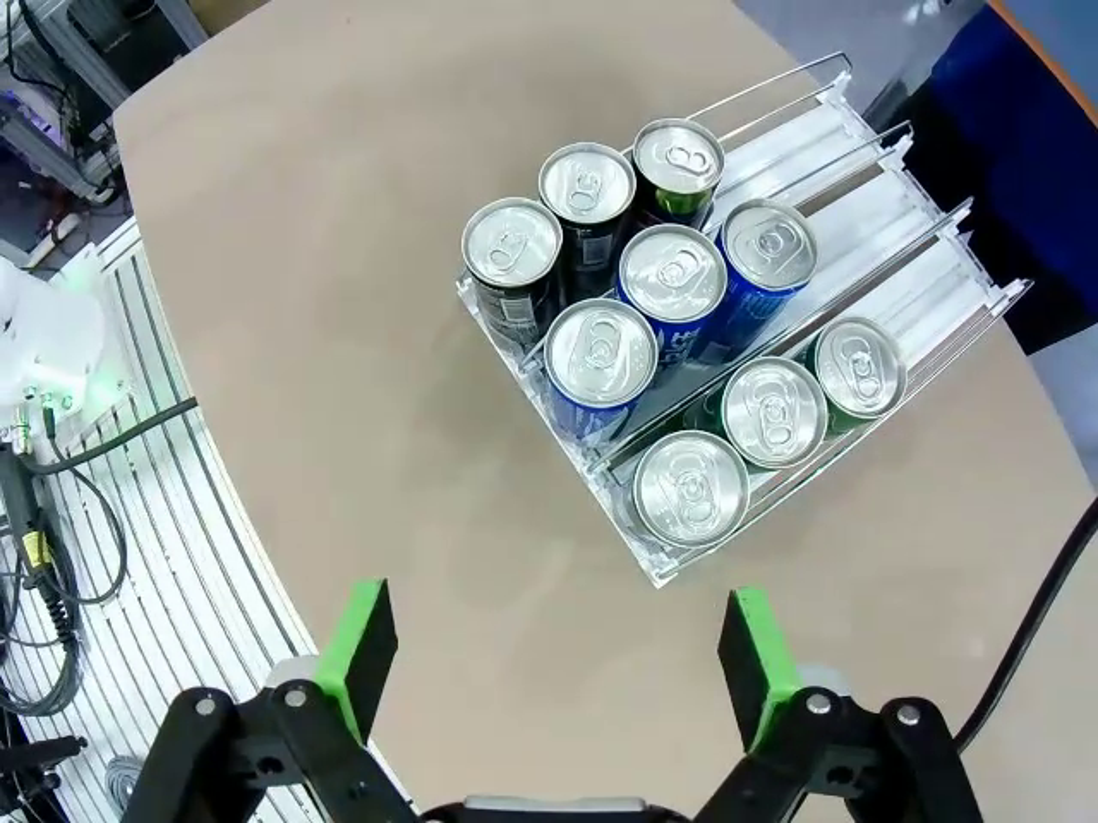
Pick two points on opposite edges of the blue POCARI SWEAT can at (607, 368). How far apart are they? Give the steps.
Actual span ≈ 4.9 cm
Endpoints: (547, 373), (655, 365)
Span in pixels = √((655 − 547)² + (373 − 365)²) = 108 px
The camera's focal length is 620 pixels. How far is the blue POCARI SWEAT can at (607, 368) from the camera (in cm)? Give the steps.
Depth = focal length × actual span / span in pixels = 620 × 4.9 / 108 = 28.1 cm
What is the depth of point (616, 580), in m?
0.39
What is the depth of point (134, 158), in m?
0.48
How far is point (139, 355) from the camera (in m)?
0.58
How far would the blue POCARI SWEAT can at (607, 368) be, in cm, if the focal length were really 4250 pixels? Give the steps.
Depth = focal length × actual span / span in pixels = 4250 × 4.9 / 108 = 192.8 cm
